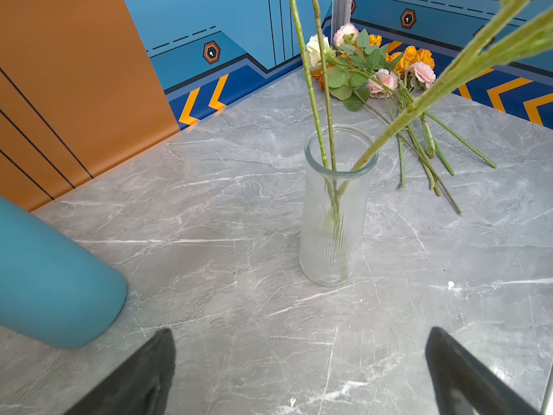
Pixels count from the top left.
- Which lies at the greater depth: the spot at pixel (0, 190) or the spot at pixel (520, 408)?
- Out of the spot at pixel (0, 190) and the spot at pixel (520, 408), the one further from the camera is the spot at pixel (0, 190).
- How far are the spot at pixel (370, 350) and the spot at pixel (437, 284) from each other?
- The vector from the spot at pixel (370, 350) to the spot at pixel (437, 284) has a length of 5.1 in.
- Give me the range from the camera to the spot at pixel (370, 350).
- The estimated depth of the spot at pixel (370, 350) from the camera is 12.3 in.
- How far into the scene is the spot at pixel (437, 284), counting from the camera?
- Relative to the camera, the spot at pixel (437, 284) sits at a depth of 13.6 in.
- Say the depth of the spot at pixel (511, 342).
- From the viewpoint of this photo, the spot at pixel (511, 342) is 11.6 in away.
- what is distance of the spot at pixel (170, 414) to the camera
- The spot at pixel (170, 414) is at a depth of 12.0 in.
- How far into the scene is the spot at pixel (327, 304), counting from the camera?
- The range from the camera to the spot at pixel (327, 304) is 13.8 in.
